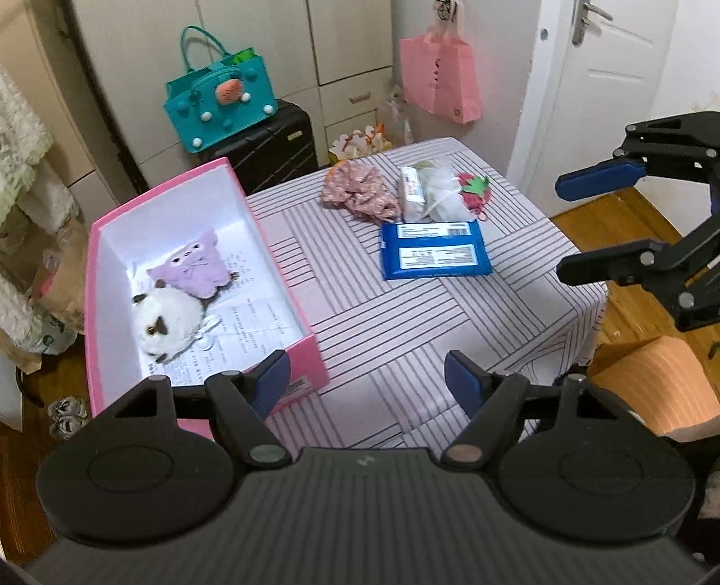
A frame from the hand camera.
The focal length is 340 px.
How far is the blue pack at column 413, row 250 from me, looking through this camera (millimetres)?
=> 398 millimetres
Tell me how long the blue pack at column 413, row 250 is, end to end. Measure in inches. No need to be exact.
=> 5 inches
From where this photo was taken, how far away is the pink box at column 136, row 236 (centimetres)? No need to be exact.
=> 38 centimetres
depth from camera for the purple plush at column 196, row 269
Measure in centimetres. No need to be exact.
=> 36 centimetres
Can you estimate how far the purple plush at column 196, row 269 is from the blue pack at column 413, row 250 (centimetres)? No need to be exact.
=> 26 centimetres
